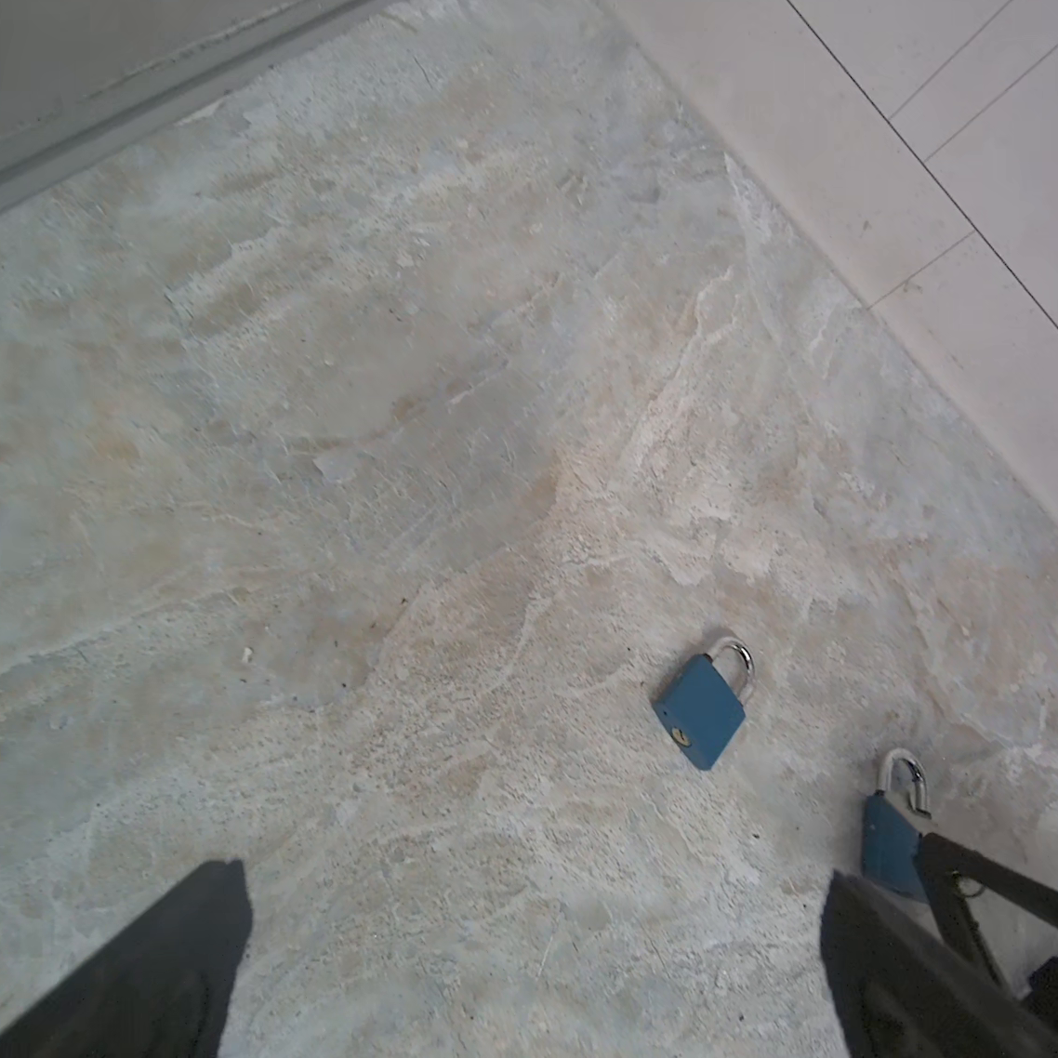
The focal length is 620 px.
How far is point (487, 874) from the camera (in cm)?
24.3
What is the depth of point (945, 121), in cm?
41.8
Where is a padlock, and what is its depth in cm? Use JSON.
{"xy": [699, 707], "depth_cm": 29.3}
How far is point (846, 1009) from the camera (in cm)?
8.3
